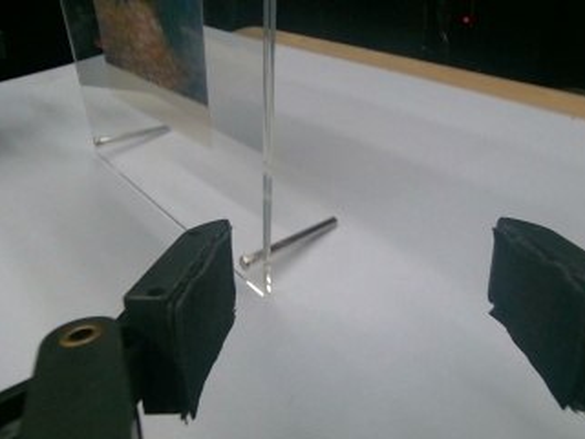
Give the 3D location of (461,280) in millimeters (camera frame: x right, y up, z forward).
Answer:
(91, -33, 206)

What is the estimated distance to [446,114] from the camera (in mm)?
357

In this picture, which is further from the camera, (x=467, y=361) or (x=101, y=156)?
(x=101, y=156)

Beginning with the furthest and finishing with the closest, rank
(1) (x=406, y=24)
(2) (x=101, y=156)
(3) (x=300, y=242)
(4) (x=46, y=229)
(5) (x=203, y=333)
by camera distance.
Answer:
(1) (x=406, y=24)
(2) (x=101, y=156)
(4) (x=46, y=229)
(3) (x=300, y=242)
(5) (x=203, y=333)

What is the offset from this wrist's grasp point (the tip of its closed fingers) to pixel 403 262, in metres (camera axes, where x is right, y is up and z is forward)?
(0.044, -0.018, 0.109)

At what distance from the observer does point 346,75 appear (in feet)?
1.495

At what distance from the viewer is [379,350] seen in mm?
181

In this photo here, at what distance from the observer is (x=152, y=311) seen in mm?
67

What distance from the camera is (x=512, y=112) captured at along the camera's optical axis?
349 mm

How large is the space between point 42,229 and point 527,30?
1823 millimetres

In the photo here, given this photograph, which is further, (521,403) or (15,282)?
(15,282)

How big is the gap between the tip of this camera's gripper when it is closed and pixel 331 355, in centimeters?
9.2

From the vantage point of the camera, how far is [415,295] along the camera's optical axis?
202mm

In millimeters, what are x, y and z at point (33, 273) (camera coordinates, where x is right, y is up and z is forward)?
(-154, -32, 250)

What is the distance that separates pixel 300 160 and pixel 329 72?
199mm

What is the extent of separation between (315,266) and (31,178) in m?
0.258

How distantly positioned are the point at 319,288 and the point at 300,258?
0.082ft

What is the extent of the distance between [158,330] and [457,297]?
17.0cm

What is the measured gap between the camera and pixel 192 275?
2.99 inches

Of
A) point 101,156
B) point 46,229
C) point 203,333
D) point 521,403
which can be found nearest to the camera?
point 203,333

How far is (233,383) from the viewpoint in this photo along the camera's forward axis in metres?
0.178

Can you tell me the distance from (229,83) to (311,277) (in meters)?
0.108

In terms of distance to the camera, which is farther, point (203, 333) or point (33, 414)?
point (203, 333)

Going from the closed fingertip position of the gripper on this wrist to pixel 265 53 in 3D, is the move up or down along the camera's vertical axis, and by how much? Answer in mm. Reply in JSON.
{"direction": "up", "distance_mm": 72}

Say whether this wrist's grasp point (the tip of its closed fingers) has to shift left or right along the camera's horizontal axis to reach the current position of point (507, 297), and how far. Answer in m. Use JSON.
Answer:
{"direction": "right", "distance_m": 0.029}

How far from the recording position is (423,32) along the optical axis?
155.4cm

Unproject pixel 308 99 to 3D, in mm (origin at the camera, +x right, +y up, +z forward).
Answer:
(17, 123, 410)
